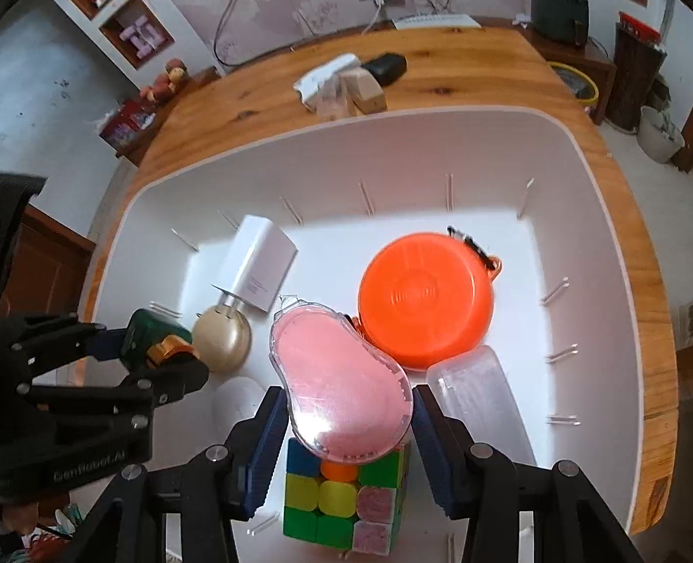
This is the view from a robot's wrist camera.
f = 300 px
Compared with the point at (329,526), is the point at (116,237) farther from the camera? -> yes
How much farther from the camera is the point at (553,425) than the point at (312,389) in metres? -> 0.023m
Can you tell me whether the point at (341,219) or the point at (597,226) is closer to the camera? -> the point at (597,226)
Could you estimate how far the point at (556,423) is from the camera in metres? -> 0.126m
